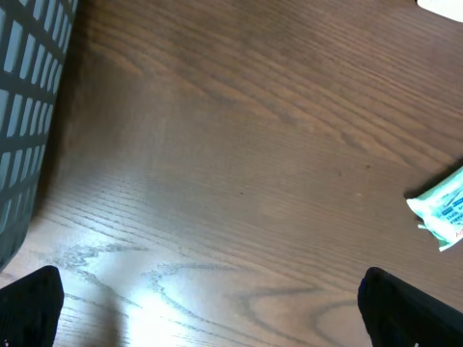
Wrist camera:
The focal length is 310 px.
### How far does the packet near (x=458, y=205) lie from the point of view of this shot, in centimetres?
~39.5 cm

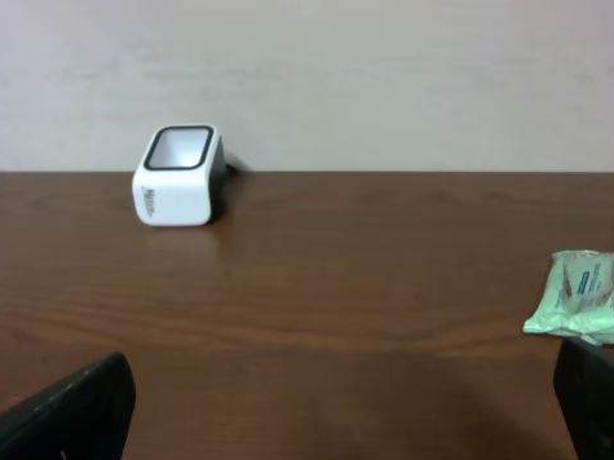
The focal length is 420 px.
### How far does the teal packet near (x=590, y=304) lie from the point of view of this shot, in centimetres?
~32.0 cm

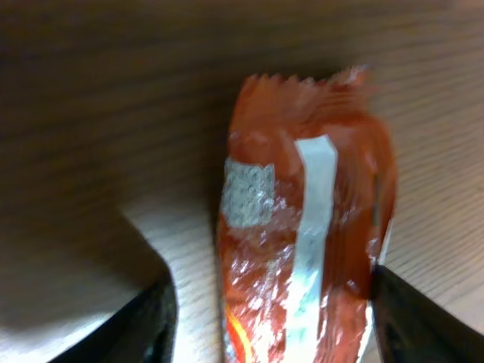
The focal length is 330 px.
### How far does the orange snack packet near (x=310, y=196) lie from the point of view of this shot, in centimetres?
~8.3 cm

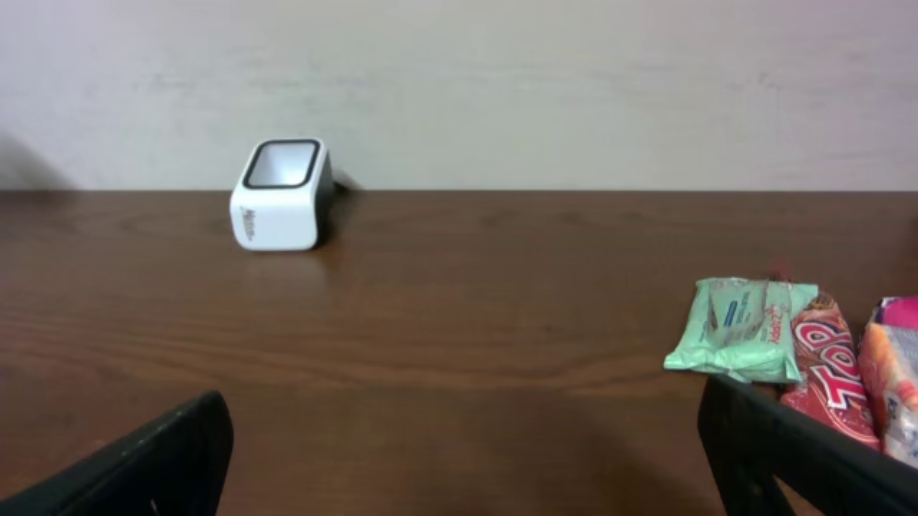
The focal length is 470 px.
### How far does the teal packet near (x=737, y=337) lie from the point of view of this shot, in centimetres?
~31.9 cm

